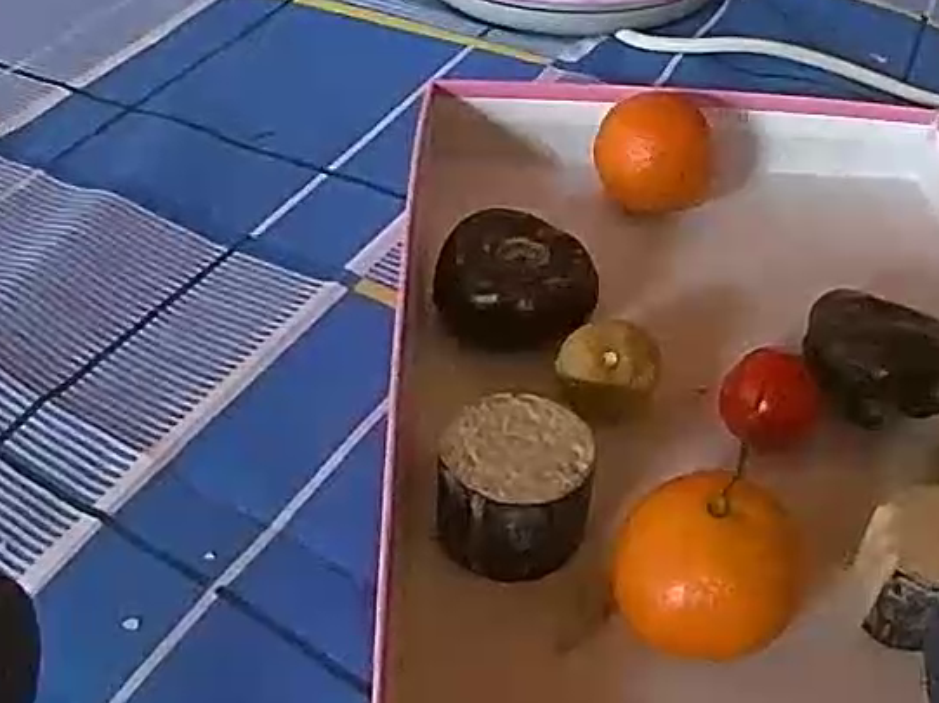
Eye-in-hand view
Q1. If an object at the centre and the cherry tomato seen at <771, 387> were listed from left to right, would the cherry tomato seen at <771, 387> be listed after or before the centre object?
A1. After

Q2. Viewing this photo on a small screen that starts at the top and scrolls down, which of the big orange seen at <705, 552> or the cherry tomato seen at <771, 387> comes into view first?
A2. The cherry tomato

